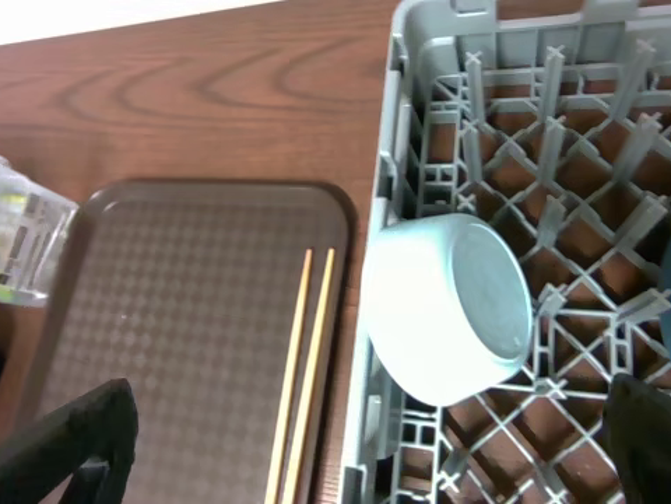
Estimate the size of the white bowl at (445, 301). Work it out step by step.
Real size ≈ 10.1 cm
Opposite edges: (417, 220), (475, 393)
Size in the image = sqrt((475 - 417)^2 + (393 - 220)^2) = 182 px
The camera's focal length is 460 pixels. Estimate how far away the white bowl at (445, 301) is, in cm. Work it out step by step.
Depth = focal length * real size / size in the image = 460 * 10.1 / 182 = 25.5 cm
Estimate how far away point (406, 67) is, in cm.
33.6
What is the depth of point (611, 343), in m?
0.306
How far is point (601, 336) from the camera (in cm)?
30.9
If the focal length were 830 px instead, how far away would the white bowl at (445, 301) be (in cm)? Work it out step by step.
Depth = focal length * real size / size in the image = 830 * 10.1 / 182 = 46.1 cm
